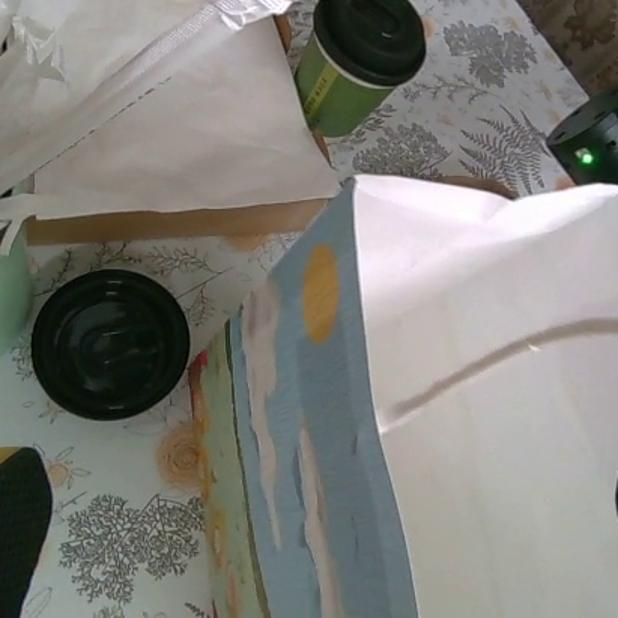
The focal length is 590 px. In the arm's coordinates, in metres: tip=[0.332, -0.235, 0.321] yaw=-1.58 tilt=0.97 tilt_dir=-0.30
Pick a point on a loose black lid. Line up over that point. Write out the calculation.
Loose black lid: pixel (110, 342)
Spot straight below the gripper: (133, 527)
Offset right in the image ≈ -0.030 m
Offset up in the image ≈ 0.105 m
Image right, in the arm's axes = (cos(yaw), sin(yaw)) = (cos(-1.58), sin(-1.58)) = (-0.009, -1.000)
Image up, in the arm's axes = (-sin(yaw), cos(yaw)) = (1.000, -0.009)
Move = offset right × image right + offset up × image up = -0.030 × (-0.009, -1.000) + 0.105 × (1.000, -0.009) = (0.105, 0.029) m
Goal = tip + move = (0.332, -0.235) + (0.105, 0.029) = (0.437, -0.206) m
Length of the move = √(0.105² + 0.029²) = 0.109 m
Already lined up (within 0.02 m)? 0.109 ≥ 0.02, so no
